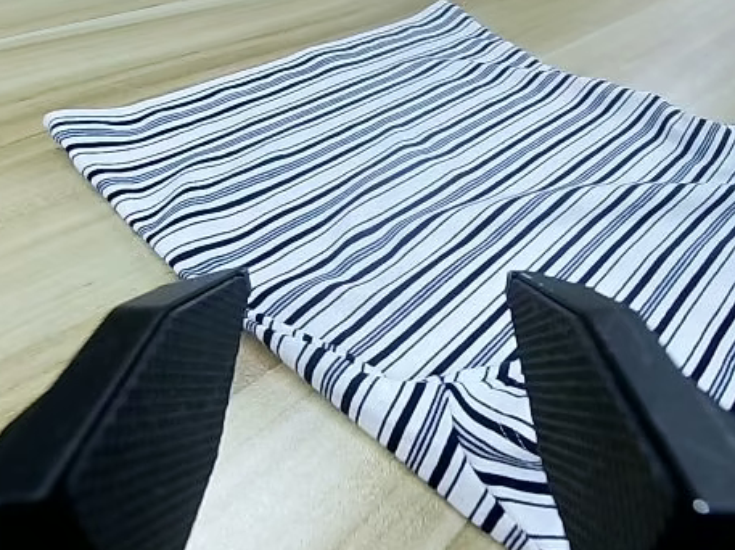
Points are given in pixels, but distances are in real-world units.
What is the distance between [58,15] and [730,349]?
17.54 inches

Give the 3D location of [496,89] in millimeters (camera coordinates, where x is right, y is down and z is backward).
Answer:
(88, -128, -326)

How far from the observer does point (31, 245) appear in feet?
0.695

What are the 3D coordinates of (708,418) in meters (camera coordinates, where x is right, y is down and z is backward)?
(0.039, 0.016, -0.054)

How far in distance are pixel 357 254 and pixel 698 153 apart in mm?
229

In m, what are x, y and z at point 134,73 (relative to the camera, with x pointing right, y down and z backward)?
(-0.141, -0.123, -0.301)

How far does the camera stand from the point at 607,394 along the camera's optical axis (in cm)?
6.0

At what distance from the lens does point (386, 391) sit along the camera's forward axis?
0.169 meters

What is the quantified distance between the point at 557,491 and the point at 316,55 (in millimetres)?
324

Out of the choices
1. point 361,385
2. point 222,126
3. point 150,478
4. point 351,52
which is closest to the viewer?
point 150,478

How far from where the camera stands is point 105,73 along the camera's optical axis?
29.9 cm

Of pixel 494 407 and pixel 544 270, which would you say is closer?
pixel 494 407

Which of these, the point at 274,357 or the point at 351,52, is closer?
the point at 274,357

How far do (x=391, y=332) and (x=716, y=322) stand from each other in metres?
0.145

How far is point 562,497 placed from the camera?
0.076 meters

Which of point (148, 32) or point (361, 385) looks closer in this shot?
point (361, 385)

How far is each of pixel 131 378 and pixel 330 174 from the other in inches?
7.99

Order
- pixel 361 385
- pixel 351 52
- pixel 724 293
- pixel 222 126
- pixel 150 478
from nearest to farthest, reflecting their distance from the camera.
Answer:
pixel 150 478 < pixel 361 385 < pixel 724 293 < pixel 222 126 < pixel 351 52

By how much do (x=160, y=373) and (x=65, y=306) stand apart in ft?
0.501

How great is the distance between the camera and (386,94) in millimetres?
311

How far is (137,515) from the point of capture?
0.207 ft

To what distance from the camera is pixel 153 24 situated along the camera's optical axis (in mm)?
344

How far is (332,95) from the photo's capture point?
304 mm
